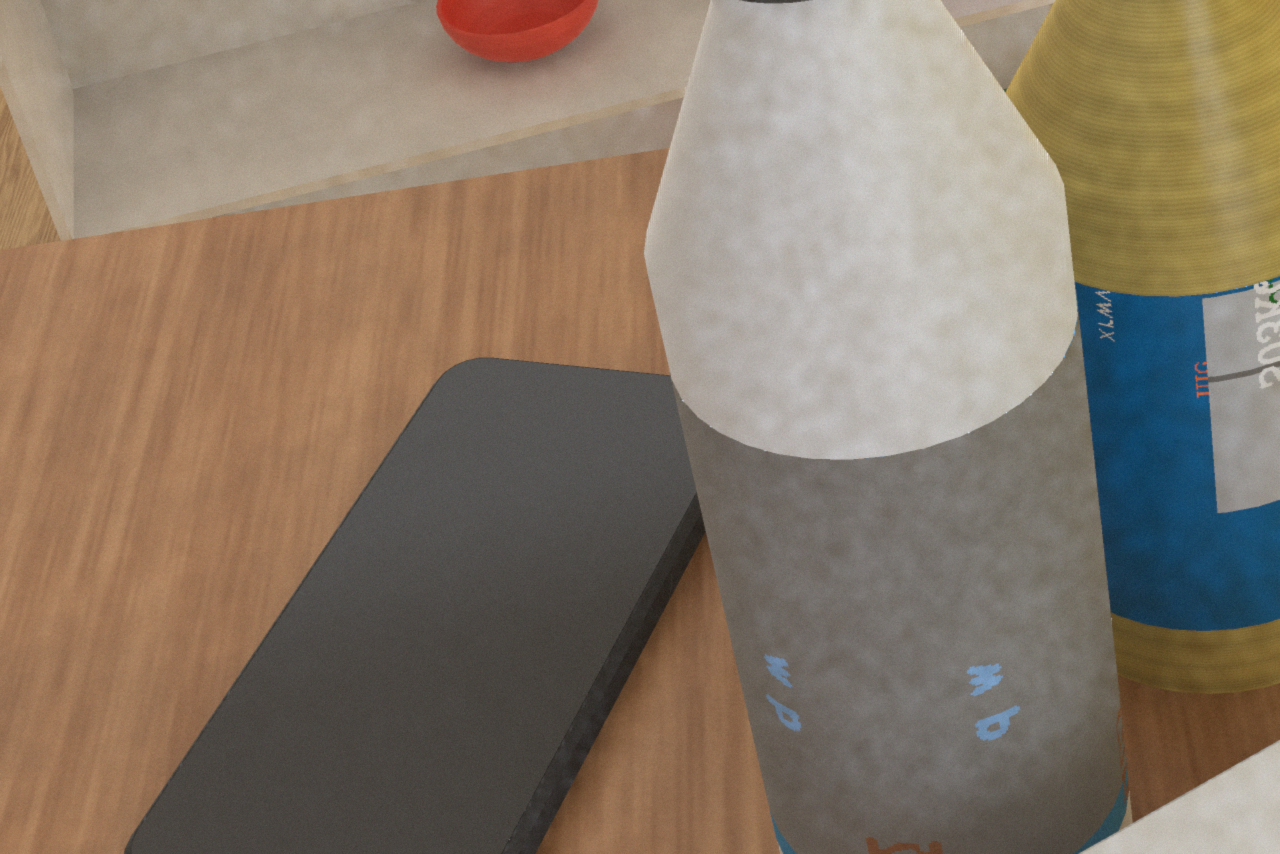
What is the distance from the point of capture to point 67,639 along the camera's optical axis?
53.0 cm

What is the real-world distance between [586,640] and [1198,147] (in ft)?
0.499

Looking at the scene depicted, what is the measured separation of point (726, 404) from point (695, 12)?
1.276m

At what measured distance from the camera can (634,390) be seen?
1.786 feet

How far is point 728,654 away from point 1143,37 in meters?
0.148

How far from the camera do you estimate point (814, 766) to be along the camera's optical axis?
1.313 ft

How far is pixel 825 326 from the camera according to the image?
344mm

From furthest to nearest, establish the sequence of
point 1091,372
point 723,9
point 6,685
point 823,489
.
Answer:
1. point 6,685
2. point 1091,372
3. point 823,489
4. point 723,9

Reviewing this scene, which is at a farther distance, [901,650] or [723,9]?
[901,650]

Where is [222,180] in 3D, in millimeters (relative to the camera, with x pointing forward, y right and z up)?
(1564, -242, 143)

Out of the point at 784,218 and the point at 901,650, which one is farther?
the point at 901,650

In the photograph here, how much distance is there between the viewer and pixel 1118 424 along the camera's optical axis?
0.430 metres

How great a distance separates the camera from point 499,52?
1.576m

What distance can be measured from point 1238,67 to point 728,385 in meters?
0.098

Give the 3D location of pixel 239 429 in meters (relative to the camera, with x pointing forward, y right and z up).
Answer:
(0.573, -0.085, -0.001)

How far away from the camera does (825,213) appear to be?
33.9 cm

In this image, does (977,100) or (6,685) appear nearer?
(977,100)

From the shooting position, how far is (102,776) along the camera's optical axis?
0.498 meters

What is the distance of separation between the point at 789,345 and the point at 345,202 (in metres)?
0.305

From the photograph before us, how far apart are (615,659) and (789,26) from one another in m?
0.179

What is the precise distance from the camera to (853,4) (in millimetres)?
332

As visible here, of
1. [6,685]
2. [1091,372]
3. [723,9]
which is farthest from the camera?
[6,685]

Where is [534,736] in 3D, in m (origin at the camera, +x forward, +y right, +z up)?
(0.473, -0.018, -0.054)
